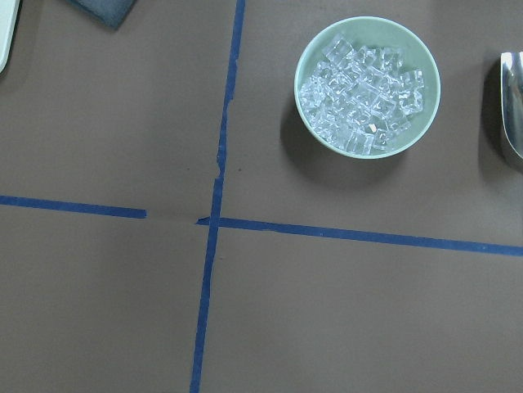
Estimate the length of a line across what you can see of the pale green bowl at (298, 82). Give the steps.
Real size ≈ 13.5 cm
Edges: (294, 88), (440, 88)
Apparent size = 440 - 294 = 146 px
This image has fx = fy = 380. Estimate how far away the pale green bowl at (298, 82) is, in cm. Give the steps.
Depth = focal length × real size / apparent size = 380 × 13.5 / 146 = 35.1 cm
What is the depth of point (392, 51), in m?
0.371
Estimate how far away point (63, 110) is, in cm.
40.7
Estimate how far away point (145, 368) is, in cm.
38.6
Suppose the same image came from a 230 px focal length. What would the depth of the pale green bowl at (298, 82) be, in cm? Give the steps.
Depth = focal length × real size / apparent size = 230 × 13.5 / 146 = 21.3 cm
